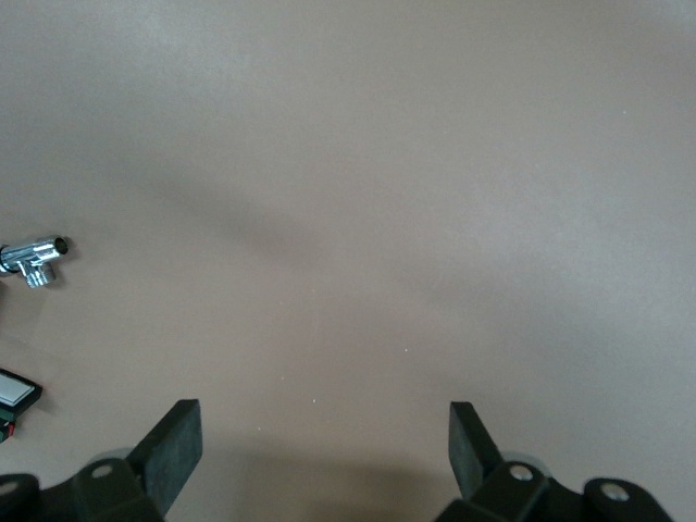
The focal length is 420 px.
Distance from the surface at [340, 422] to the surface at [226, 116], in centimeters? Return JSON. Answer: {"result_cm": 28.3}
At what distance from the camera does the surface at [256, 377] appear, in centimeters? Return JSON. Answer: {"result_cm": 38.0}
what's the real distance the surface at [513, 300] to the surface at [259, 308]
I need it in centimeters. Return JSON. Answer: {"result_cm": 21.9}
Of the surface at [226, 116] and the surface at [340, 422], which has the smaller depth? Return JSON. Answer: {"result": "surface at [226, 116]"}
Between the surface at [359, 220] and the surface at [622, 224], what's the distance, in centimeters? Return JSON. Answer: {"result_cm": 21.8}
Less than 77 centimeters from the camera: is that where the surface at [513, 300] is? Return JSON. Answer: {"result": true}
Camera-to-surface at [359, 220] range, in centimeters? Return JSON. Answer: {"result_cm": 34.7}
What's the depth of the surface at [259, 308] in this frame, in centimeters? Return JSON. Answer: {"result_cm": 36.5}
